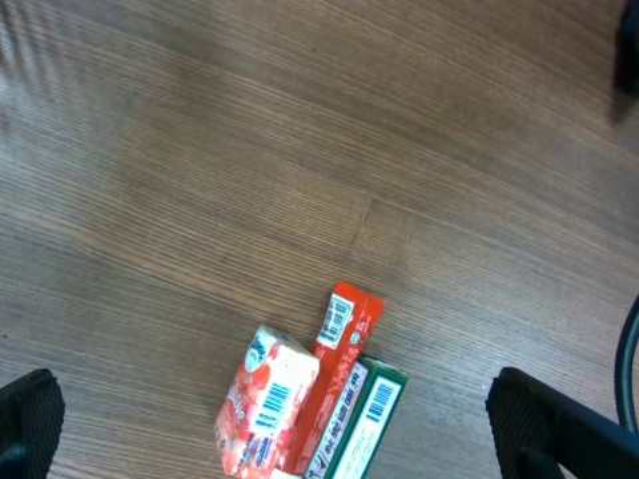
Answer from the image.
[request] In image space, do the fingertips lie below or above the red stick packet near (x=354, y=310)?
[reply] In the picture, the fingertips are below the red stick packet near (x=354, y=310).
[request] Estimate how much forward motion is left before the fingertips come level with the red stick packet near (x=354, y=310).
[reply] 16.2 cm along the approach axis.
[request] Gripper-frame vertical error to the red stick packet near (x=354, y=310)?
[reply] It's 9.3 cm down.
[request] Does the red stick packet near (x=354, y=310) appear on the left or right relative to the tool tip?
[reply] That's right.
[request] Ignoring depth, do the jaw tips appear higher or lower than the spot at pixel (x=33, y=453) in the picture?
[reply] In the picture, the jaw tips appear higher than the spot at pixel (x=33, y=453).
